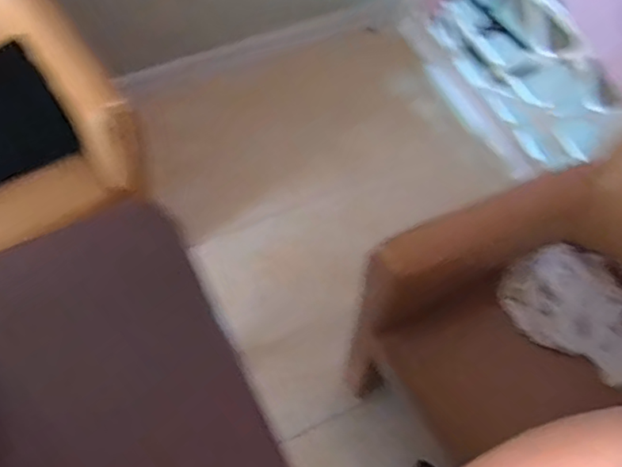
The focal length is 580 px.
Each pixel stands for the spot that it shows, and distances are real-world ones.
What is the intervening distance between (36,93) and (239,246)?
2.368ft

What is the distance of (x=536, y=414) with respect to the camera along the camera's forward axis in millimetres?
1178

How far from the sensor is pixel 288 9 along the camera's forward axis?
207.2 centimetres

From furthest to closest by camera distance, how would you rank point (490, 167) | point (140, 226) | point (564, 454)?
point (490, 167), point (140, 226), point (564, 454)

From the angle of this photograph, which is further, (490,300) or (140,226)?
(490,300)

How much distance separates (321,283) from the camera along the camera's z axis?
5.849ft

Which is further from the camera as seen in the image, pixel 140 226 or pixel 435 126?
pixel 435 126

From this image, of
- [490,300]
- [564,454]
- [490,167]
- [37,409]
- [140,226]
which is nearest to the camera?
[564,454]

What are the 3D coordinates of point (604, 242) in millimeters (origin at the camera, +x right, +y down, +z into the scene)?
(564, 17, 1128)

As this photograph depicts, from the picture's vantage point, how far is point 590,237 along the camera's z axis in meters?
1.136

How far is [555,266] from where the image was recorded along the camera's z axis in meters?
1.158

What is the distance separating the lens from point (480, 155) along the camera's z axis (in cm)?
204.0

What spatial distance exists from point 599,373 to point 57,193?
3.952 ft

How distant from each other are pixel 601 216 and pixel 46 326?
3.226ft

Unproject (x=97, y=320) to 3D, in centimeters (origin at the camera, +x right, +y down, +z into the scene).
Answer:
(-33.4, 13.6, 90.1)

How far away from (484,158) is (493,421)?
3.518ft

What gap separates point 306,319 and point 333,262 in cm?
19.5

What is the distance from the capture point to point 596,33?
1485mm

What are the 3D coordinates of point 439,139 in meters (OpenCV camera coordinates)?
(0.458, -0.336, 2.085)

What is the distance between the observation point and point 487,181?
2.014 m

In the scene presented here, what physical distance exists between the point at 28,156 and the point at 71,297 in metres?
0.672

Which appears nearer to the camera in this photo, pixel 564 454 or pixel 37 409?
pixel 564 454

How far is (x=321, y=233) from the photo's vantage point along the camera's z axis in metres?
1.824
